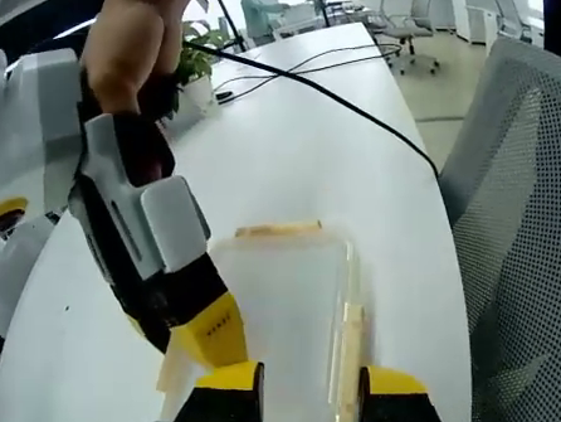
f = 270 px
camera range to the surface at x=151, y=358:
23 cm
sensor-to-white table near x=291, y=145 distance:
40 cm
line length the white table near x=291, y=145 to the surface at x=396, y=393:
37 cm
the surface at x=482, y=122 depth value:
18 cm
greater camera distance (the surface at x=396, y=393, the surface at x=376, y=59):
The surface at x=376, y=59
